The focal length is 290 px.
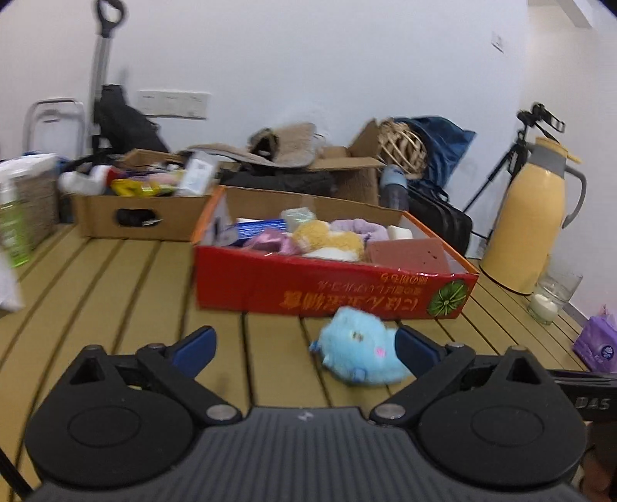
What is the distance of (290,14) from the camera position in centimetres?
70.3

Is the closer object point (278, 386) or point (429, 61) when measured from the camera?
point (278, 386)

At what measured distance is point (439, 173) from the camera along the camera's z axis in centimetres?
86.3

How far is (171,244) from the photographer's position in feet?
1.237

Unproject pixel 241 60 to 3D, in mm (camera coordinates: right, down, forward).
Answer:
(-213, -638, 757)

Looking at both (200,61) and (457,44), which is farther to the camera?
(457,44)

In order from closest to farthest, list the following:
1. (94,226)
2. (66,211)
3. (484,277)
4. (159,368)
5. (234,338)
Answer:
(159,368) → (234,338) → (94,226) → (66,211) → (484,277)

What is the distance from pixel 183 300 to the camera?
279mm

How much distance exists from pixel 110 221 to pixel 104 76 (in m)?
0.537

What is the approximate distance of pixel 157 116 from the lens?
779 mm

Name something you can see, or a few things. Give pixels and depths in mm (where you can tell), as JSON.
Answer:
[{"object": "yellow thermos jug", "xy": [532, 216], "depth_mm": 410}, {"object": "red cardboard box", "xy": [332, 290], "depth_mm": 279}, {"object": "pink block", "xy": [405, 251], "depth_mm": 331}, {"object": "purple tissue pack", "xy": [596, 344]}, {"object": "glass candle", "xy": [552, 297]}, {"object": "fluffy light-blue plush toy", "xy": [359, 348], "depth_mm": 217}]

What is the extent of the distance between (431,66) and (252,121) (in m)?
0.739

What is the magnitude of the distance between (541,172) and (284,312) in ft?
1.718

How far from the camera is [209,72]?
752 millimetres

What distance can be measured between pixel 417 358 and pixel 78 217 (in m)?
0.452

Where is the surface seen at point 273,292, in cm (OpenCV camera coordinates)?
(-3.1, 3.2, 27.1)

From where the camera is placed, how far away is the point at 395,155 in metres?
0.870

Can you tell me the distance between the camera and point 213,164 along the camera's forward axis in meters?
0.396
